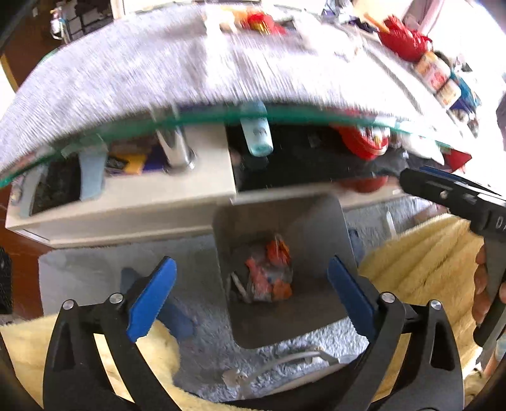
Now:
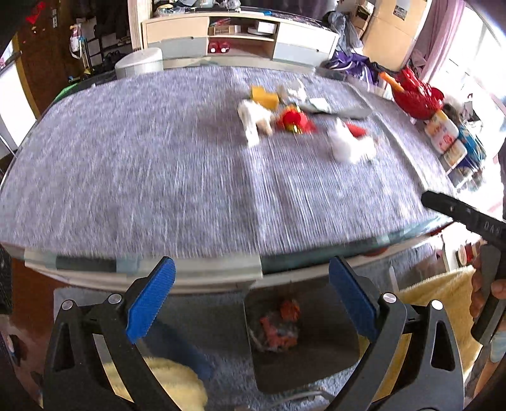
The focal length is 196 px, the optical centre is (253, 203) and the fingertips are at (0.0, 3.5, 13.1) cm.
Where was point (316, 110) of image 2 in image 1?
[286, 19]
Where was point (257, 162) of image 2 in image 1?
[216, 44]
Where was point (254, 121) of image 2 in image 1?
[217, 21]
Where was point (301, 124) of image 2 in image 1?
[267, 24]
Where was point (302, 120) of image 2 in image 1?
[268, 20]
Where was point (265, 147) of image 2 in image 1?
[227, 38]
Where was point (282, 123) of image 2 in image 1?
[247, 23]
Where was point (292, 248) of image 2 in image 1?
[248, 93]
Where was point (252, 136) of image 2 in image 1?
[212, 26]
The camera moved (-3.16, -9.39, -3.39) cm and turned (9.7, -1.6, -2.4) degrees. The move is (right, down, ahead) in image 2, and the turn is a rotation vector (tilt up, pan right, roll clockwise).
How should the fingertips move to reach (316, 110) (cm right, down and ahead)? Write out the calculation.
Same point in image 1: (286, 19)
Lens distortion: too large to triangulate
Estimated depth: about 27.3 cm
Right of the camera: about 9.9 cm
Down from the camera: about -14.8 cm
Offset = (right, down, depth) - fingertips = (9.9, -14.8, 27.3) - (0.0, 3.5, 13.1) = (9.9, -18.3, 14.2) cm
Is that point where the fingertips would close? no
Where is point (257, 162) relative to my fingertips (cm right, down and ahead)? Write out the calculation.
Same point in image 1: (216, 44)
Lens distortion: too large to triangulate
Estimated depth: about 21.1 cm
Right of the camera: about 0.4 cm
Down from the camera: about -4.6 cm
Offset = (right, down, depth) - fingertips = (0.4, -4.6, 21.1) - (0.0, 3.5, 13.1) = (0.4, -8.1, 8.0) cm
Is that point where the fingertips would close? no
